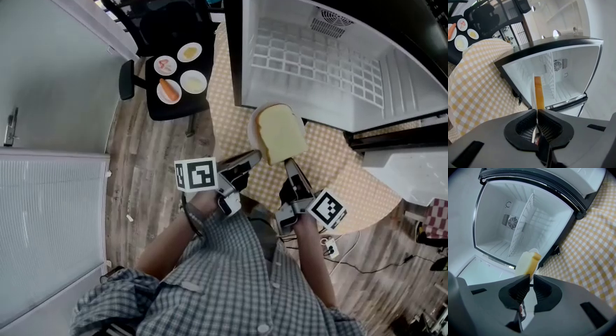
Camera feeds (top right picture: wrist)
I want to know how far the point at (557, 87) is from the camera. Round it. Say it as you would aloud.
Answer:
Forty-seven centimetres.
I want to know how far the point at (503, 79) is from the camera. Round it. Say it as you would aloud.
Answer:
Twenty-five centimetres.
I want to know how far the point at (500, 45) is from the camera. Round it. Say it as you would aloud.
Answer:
Twenty-eight centimetres.
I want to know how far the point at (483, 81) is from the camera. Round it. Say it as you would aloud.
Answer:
Fifteen centimetres.
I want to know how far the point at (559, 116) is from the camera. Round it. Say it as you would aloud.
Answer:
Seven centimetres.
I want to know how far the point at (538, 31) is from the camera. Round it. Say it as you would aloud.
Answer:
Three hundred forty-six centimetres.
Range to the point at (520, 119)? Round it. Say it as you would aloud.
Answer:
Seven centimetres.
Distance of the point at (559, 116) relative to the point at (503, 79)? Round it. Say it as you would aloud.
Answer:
Twenty-six centimetres.
